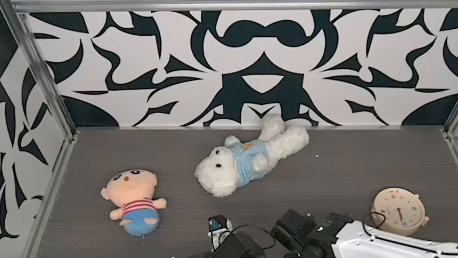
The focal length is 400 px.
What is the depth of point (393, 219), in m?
0.999
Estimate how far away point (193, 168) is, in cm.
110.1
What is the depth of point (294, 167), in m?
1.103
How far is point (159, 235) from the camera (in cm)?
99.4
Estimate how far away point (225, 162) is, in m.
1.026
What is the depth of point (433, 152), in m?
1.214
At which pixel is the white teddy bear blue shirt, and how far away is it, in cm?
(227, 167), 102.4 cm
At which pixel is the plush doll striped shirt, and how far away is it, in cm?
(135, 189), 99.0 cm
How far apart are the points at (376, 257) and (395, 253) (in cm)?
2.9
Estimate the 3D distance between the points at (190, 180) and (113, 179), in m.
0.193
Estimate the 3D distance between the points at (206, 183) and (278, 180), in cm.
20.2
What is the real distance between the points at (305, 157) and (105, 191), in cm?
52.0
